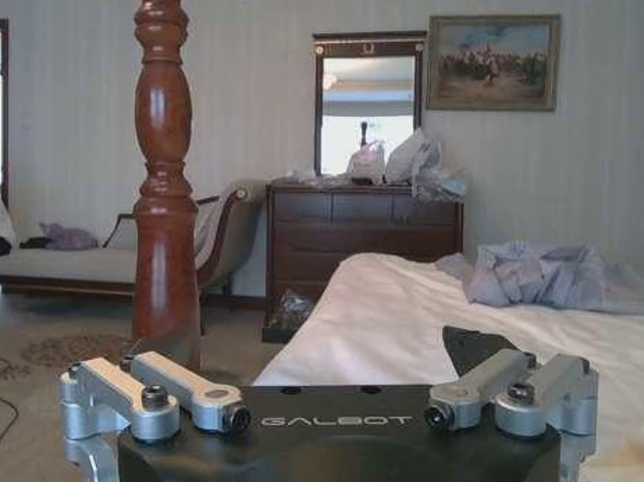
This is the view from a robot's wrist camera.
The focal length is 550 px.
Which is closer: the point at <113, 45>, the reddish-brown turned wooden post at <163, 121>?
reddish-brown turned wooden post at <163, 121>
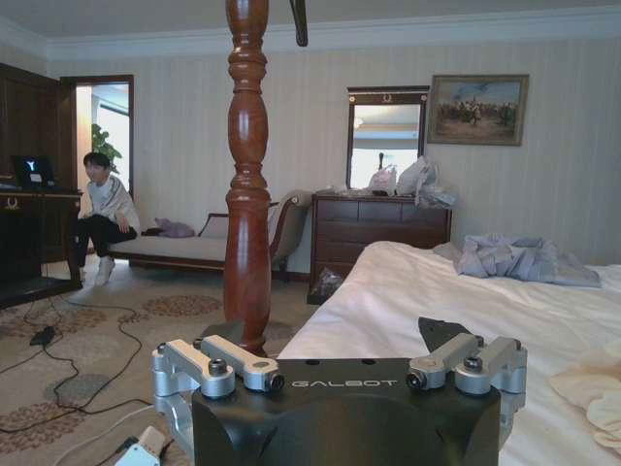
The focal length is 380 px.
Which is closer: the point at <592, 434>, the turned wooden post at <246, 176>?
point at <592, 434>
